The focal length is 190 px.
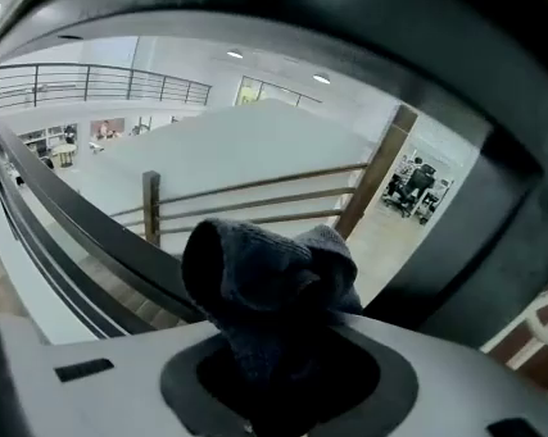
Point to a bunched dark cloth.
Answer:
(270, 286)

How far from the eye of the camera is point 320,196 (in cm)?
160.0

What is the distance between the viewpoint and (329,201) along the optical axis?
159.1 cm

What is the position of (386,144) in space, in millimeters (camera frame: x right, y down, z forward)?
(800, -540, 1201)

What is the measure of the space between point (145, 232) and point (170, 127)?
1504 mm

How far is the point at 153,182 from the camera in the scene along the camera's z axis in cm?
214.0

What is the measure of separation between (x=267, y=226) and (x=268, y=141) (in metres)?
0.78

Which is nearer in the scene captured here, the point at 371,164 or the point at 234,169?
the point at 371,164

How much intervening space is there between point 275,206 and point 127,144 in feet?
7.05

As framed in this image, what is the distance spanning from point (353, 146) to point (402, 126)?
40.0 cm

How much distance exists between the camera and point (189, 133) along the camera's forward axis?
1837mm

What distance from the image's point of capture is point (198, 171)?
76.74 inches

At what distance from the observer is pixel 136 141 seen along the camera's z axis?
2102mm

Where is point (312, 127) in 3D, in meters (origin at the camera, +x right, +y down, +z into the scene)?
(0.296, -0.729, 1.440)

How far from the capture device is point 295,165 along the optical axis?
62.98 inches

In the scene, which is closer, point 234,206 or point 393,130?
point 393,130

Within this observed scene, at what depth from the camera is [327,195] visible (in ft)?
5.15

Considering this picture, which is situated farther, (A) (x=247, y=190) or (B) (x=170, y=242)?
(B) (x=170, y=242)
